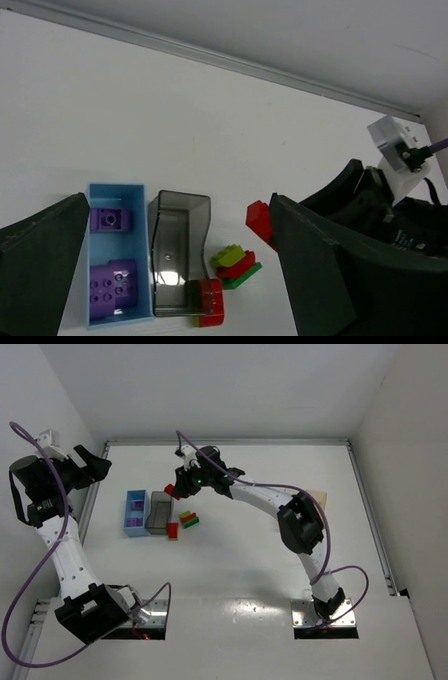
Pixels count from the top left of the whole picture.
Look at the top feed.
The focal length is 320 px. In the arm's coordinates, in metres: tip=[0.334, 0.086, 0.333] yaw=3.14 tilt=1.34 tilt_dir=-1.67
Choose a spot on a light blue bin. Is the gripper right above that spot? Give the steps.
Light blue bin: at (117, 191)
Where the gripper would land: (96, 273)
Offset right in the picture ≈ 0.016 m
Offset up in the picture ≈ 0.107 m
Picture right, in the arm's axes = (cos(yaw), sin(yaw)) = (cos(3.14), sin(3.14)) = (-1.000, 0.002)
Picture up, in the arm's axes = (-sin(yaw), cos(yaw)) = (-0.002, -1.000)
Move = offset right · picture right + offset up · picture up = 0.016 · (-1.000, 0.002) + 0.107 · (-0.002, -1.000) = (-0.016, -0.107) m
Target = tip + move = (0.334, 0.086) + (-0.016, -0.107) = (0.318, -0.021) m
Distance to move = √((-0.016)² + (-0.107)²) = 0.108 m
Lined up (within 0.02 m)? 0.108 ≥ 0.02, so no
